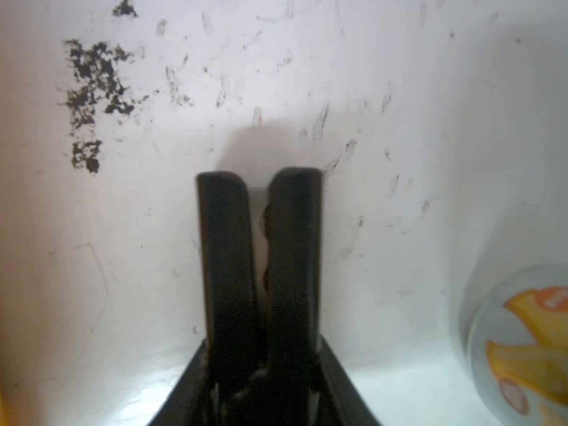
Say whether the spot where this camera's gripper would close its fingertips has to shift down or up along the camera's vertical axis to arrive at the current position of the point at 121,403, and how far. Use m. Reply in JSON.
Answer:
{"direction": "down", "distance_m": 0.022}

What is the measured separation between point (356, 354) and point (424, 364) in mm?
31

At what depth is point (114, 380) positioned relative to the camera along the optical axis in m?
0.091

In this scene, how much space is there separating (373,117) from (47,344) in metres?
0.156

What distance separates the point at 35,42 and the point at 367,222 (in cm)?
14.6

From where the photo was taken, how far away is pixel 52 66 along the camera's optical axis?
0.083 meters

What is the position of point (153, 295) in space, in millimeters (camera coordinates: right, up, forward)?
(-52, -31, 92)

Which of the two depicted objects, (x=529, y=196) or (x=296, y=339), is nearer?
(x=296, y=339)

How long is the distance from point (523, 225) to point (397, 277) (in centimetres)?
6.1

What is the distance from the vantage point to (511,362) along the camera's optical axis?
0.289 ft

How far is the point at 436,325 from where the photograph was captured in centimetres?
11.0

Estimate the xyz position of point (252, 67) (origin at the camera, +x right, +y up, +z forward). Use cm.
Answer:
(-1.3, 5.4, 9.4)

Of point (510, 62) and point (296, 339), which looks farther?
point (510, 62)

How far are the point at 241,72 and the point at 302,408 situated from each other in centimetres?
11.4

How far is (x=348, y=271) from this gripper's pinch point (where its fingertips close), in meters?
0.044

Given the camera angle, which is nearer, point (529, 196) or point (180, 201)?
point (180, 201)

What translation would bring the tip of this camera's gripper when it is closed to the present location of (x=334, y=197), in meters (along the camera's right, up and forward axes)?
(0.028, 0.056, 0.006)

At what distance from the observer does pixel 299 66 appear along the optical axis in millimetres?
97

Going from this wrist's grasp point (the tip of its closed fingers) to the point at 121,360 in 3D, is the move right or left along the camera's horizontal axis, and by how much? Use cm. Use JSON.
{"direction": "left", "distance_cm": 5.8}

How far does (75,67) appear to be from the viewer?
0.084 m

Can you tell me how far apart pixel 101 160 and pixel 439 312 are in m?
0.152

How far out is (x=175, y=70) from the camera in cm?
9.0

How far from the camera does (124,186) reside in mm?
89

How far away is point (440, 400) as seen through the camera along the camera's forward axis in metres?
0.112

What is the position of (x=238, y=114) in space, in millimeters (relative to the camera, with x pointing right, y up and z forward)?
(-19, 37, 94)
